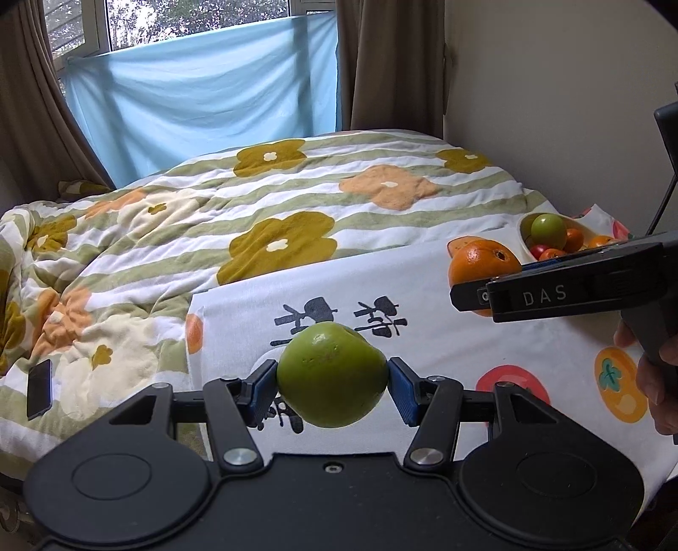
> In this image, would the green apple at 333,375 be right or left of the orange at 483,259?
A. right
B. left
B. left
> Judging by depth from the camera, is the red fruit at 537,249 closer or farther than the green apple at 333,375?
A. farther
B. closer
A. farther
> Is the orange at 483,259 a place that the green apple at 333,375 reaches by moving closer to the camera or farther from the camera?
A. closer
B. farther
B. farther
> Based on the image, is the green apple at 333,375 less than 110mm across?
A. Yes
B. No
A. Yes
